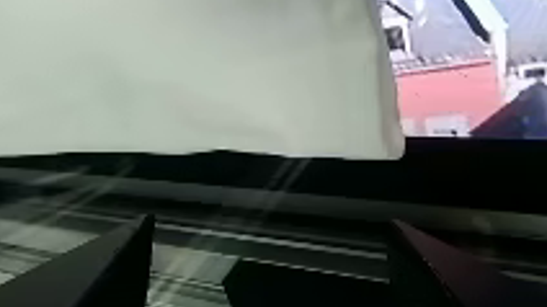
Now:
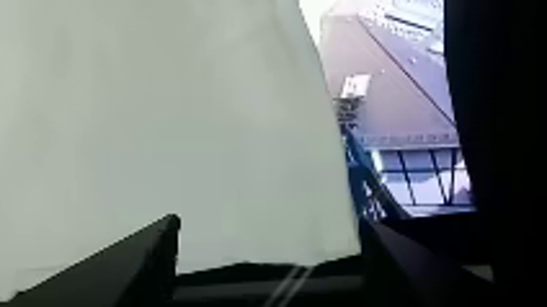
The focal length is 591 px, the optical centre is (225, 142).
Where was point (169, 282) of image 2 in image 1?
on the gripper
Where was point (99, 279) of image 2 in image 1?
on the gripper
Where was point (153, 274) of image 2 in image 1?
on the gripper
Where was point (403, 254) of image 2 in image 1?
on the gripper
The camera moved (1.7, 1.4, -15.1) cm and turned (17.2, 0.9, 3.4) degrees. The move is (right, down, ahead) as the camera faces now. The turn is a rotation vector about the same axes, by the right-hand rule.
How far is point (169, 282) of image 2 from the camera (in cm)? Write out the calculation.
In image 1: it moves with the camera, so can't triangulate
Depth ≈ 15.9 cm
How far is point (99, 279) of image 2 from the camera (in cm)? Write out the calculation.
In image 1: it moves with the camera, so can't triangulate
Depth ≈ 11.8 cm
